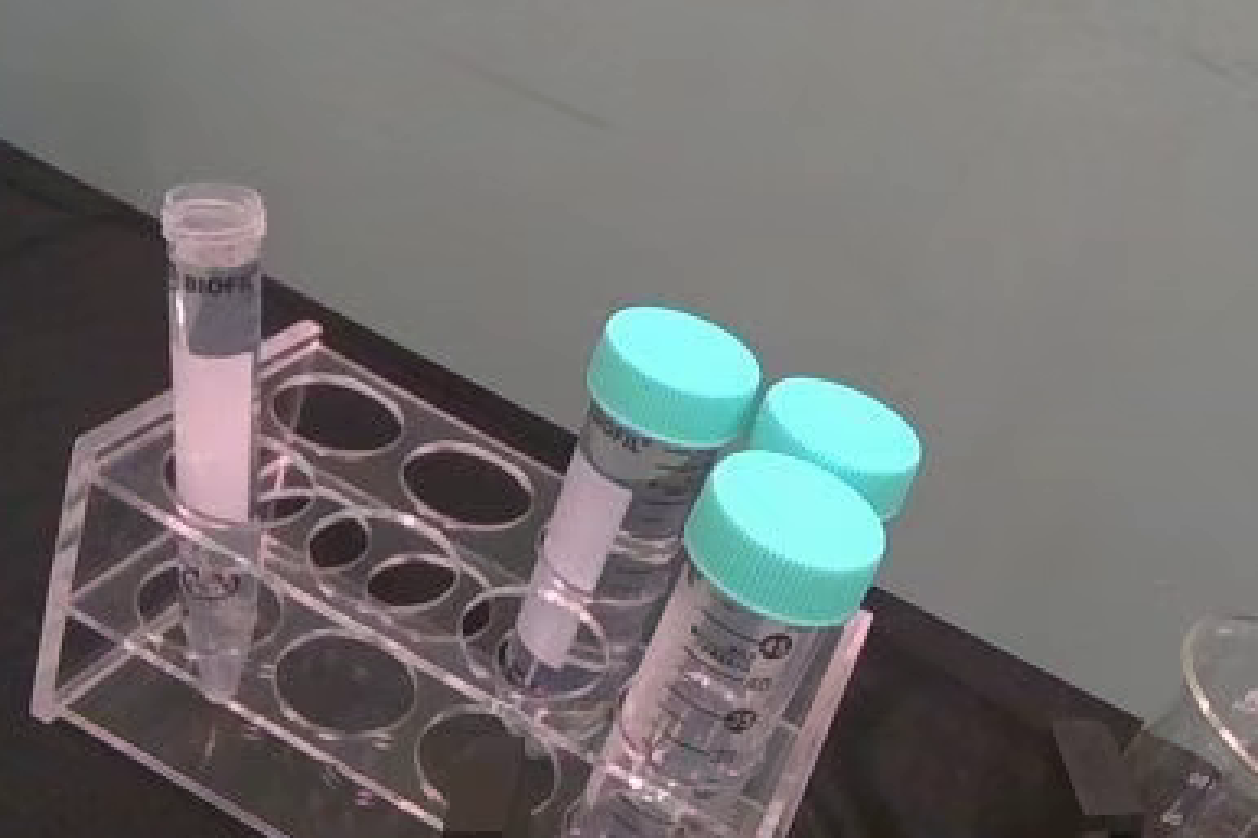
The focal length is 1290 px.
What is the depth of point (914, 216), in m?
0.748
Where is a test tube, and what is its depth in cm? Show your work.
Location: (219, 392)
Edge pixels: (174, 441), (255, 441)
Apparent size = 255 - 174 = 81 px
Actual size ≈ 1.6 cm
Distance = focal length · actual size / apparent size = 1290 · 1.6 / 81 = 25.5 cm
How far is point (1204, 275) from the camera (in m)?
0.708
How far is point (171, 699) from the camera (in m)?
0.299
